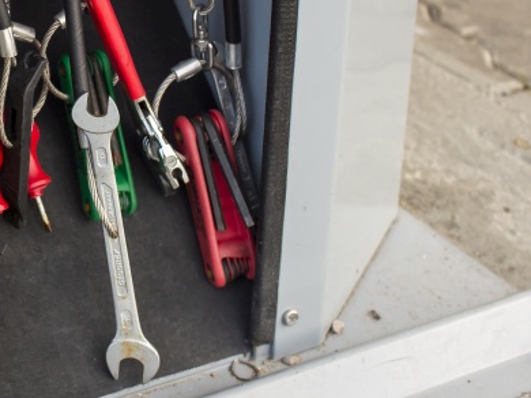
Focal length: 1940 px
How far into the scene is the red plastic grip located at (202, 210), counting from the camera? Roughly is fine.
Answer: around 118cm
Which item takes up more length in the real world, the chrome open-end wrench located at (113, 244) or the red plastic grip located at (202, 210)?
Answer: the chrome open-end wrench
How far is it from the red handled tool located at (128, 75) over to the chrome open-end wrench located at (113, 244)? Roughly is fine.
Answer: around 10cm
